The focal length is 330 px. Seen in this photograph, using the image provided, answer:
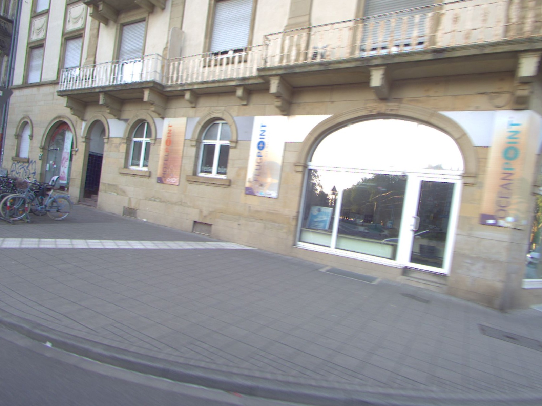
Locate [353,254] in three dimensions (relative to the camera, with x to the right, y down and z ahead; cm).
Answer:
(203, 124, 834)

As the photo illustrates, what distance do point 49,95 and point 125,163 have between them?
695 centimetres

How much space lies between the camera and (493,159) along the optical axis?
6.82 m

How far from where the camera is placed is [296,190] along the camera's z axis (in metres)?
8.97

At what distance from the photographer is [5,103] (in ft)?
22.7

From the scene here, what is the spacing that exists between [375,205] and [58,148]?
1549 centimetres

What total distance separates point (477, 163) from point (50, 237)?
9.39m

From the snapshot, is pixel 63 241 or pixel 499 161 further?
pixel 63 241

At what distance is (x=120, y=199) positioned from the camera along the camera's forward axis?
12.7 metres

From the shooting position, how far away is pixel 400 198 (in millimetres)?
12603

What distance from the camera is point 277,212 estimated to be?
9197 millimetres

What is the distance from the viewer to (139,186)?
40.0ft

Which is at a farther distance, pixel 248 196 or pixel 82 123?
pixel 82 123

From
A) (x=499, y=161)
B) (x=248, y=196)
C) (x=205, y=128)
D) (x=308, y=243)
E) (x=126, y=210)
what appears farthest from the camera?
(x=126, y=210)

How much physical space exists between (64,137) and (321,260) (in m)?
15.2

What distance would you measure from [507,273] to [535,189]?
5.93 ft

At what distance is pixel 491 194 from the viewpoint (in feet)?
22.3

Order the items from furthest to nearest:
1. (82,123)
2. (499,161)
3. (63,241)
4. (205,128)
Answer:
(82,123) → (205,128) → (63,241) → (499,161)

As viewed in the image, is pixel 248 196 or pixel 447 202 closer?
pixel 447 202

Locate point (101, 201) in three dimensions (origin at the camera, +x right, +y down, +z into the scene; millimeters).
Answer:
(-6866, -55, 13297)

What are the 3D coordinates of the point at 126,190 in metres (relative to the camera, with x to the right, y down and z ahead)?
(-5.47, -0.46, 12.50)

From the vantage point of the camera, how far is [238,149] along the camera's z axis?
1004cm

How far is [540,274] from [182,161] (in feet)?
35.0
